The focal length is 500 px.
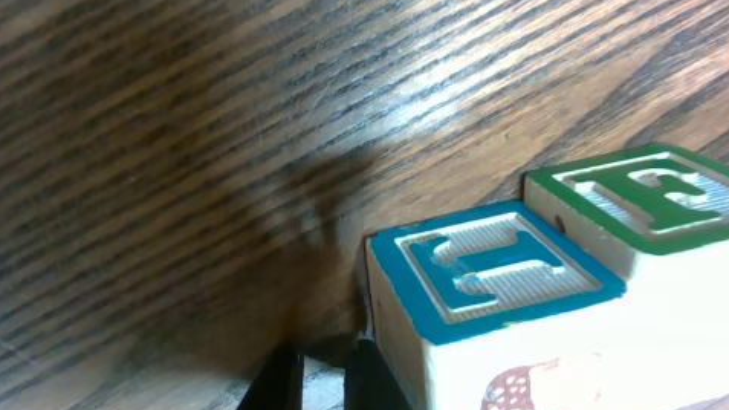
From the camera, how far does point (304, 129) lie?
7.7 centimetres

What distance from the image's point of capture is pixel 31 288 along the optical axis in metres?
0.075

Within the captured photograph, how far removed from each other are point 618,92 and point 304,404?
8.4 cm

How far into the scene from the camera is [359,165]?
8.2 centimetres

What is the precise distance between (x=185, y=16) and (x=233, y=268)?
0.136 ft

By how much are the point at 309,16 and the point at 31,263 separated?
5.8 centimetres

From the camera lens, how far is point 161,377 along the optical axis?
0.090 meters

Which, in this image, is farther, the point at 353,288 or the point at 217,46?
the point at 353,288

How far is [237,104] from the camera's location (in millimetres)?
72

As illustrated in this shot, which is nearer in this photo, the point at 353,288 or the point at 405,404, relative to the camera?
the point at 405,404

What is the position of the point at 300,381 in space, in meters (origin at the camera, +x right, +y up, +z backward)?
(-0.011, -0.030, -0.083)

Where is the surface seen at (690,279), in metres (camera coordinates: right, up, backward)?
(0.043, -0.010, -0.070)

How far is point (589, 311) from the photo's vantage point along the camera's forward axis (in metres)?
0.068

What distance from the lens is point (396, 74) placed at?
7.7 cm

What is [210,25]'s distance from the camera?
67 millimetres

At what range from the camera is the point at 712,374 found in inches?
3.15

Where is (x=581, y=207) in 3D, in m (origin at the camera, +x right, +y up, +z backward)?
(0.033, 0.000, -0.080)

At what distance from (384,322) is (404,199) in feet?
0.069
